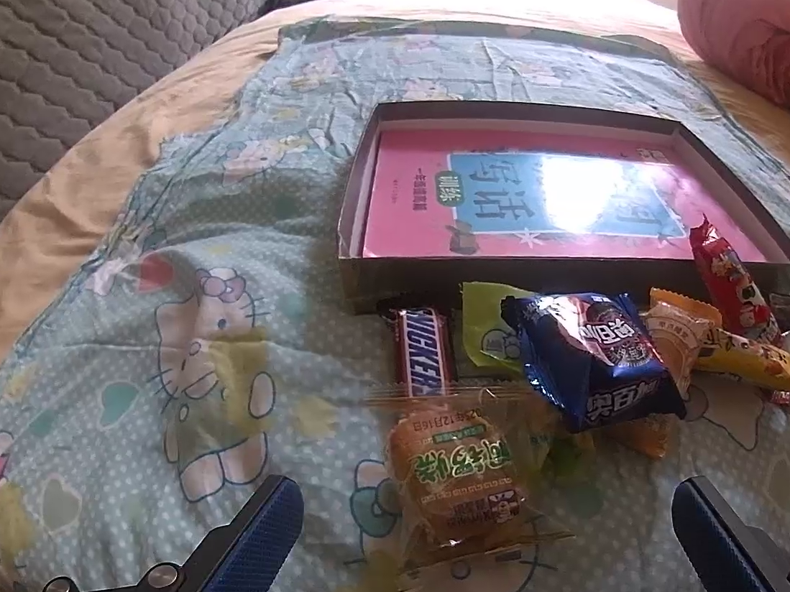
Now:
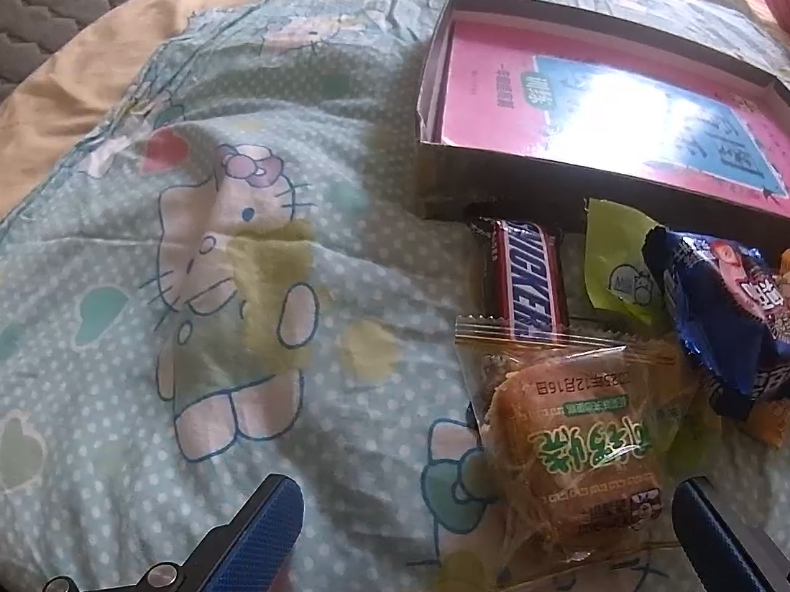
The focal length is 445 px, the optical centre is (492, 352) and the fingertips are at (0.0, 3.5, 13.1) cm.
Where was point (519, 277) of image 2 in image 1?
[415, 351]
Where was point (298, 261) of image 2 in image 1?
[259, 357]
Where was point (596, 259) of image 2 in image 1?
[470, 329]
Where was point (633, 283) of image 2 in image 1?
[503, 342]
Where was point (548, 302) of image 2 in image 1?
[438, 366]
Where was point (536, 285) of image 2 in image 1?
[428, 355]
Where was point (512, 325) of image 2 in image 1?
[410, 387]
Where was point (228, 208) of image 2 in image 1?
[208, 320]
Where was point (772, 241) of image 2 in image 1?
[653, 282]
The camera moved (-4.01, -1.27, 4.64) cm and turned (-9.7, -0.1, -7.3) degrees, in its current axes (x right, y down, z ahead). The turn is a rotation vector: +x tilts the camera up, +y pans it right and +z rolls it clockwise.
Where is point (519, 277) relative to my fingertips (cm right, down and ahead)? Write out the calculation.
Same point in image 1: (415, 351)
Lens distortion: small
Without the rotation = (415, 351) rotated by (9.7, 0.1, 7.3) degrees = (420, 265)
Parallax in x = 420 - 519 = -99 px
Pixels from centre = 420 - 492 = -72 px
Depth = (focal length · move right - pixels from centre · move ahead) / parallax = (445 · (-4.01) - (-72) · 4.64) / (-99) = (-1784.45 - (-334.08)) / (-99) = -1450.37 / (-99) = 14.7 cm
Right of the camera = (x - centre x) · depth / focal length = (519 - 492) · 14.7 / 445 = 0.9 cm
Down from the camera = (y - centre y) · depth / focal length = (277 - 352) · 14.7 / 445 = -2.5 cm
Offset = (right, down, depth) - fingertips = (0.9, -2.5, 14.7) - (0.0, 3.5, 13.1) = (0.9, -6.0, 1.6) cm
Would closing now pinch that exact spot? no
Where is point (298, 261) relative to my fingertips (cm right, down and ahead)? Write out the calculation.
Same point in image 1: (259, 357)
Lens distortion: too large to triangulate
Depth ≈ 14.2 cm
Right of the camera ≈ -6.7 cm
Down from the camera ≈ -3.2 cm
Offset = (right, down, depth) - fingertips = (-6.7, -3.2, 14.2) - (0.0, 3.5, 13.1) = (-6.7, -6.7, 1.1) cm
Would closing now pinch that exact spot? no
